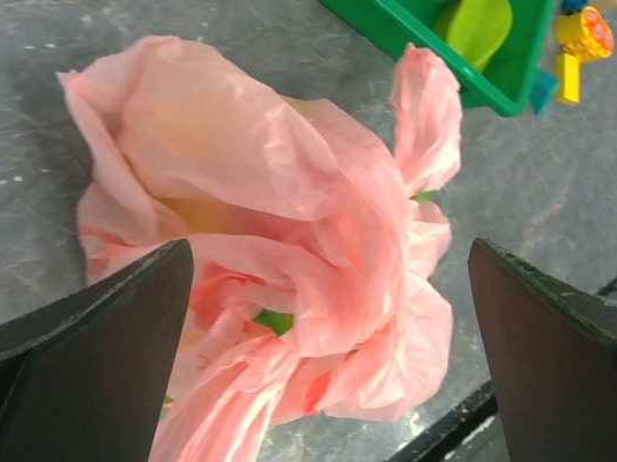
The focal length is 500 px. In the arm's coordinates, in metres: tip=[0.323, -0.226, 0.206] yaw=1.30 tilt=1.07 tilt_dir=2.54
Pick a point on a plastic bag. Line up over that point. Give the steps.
Plastic bag: at (244, 170)
Going straight down, the gripper lands at: (250, 245)
Error right in the picture ~ -0.001 m
Error up in the picture ~ 0.031 m
Picture right, in the arm's axes = (cos(yaw), sin(yaw)) = (cos(1.30), sin(1.30)) = (0.267, 0.964)
Picture up, in the arm's axes = (-sin(yaw), cos(yaw)) = (-0.964, 0.267)
Move = error right * picture right + error up * picture up = -0.001 * (0.267, 0.964) + 0.031 * (-0.964, 0.267) = (-0.030, 0.007) m
New position = tip + move = (0.323, -0.226) + (-0.030, 0.007) = (0.293, -0.219) m
Length of the move = sqrt((-0.030)**2 + 0.007**2) = 0.031 m
Lined up to begin with (within 0.02 m)? 0.031 >= 0.02, so no
